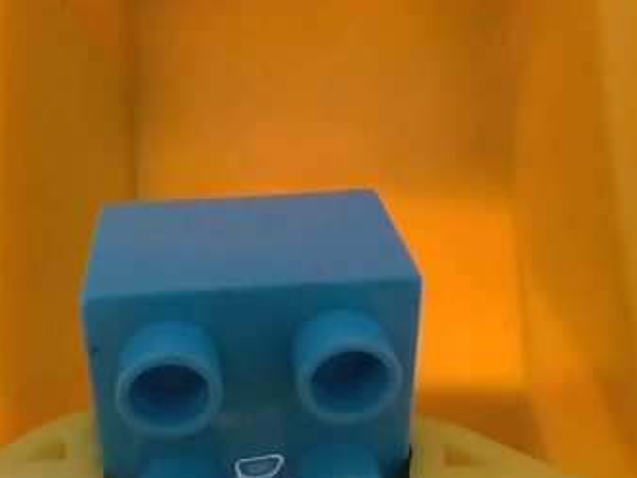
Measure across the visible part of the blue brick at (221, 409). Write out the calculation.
Real size ≈ 2.9 cm
Edges: (96, 409), (410, 409)
Apparent size = 410 - 96 = 314 px
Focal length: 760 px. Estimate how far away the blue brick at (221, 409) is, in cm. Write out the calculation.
Distance = focal length · real size / apparent size = 760 · 2.9 / 314 = 7.0 cm
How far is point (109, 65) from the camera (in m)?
0.19
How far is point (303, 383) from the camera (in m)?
0.07
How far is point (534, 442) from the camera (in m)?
0.18
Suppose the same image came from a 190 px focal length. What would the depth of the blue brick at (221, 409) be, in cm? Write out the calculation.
Distance = focal length · real size / apparent size = 190 · 2.9 / 314 = 1.8 cm
